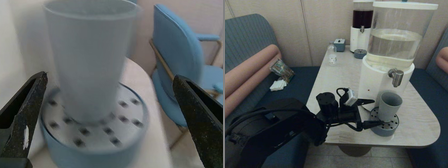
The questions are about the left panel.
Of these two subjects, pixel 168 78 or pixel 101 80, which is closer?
pixel 101 80

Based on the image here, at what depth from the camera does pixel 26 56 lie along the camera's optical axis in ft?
0.506

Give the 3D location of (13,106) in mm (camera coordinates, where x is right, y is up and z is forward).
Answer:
(-54, -12, 89)

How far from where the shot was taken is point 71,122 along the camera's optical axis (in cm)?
19.5

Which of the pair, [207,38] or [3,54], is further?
[207,38]

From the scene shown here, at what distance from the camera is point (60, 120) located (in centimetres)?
19.6

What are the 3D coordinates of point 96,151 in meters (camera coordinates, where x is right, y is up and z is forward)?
(-0.015, -0.068, 0.174)

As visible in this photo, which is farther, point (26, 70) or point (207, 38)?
point (207, 38)

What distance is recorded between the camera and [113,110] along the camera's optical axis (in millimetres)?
216

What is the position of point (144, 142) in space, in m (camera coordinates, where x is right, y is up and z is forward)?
(0.044, -0.079, 0.237)

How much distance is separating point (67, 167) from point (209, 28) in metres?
1.215

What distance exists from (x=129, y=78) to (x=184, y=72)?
1.086 ft

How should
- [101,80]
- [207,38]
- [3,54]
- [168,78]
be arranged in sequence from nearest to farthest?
[3,54] < [101,80] < [168,78] < [207,38]

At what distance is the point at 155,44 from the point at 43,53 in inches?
28.24

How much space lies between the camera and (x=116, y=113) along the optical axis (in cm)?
21.5

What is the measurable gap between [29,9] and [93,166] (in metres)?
0.171

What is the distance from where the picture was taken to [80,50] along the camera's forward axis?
0.462 feet

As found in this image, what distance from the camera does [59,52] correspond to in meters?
0.149

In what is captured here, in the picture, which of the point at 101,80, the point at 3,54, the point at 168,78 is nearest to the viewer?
the point at 3,54

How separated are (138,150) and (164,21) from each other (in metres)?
0.568

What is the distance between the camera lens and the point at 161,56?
2.522ft

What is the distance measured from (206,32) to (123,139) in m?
1.180

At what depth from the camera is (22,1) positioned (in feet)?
0.451
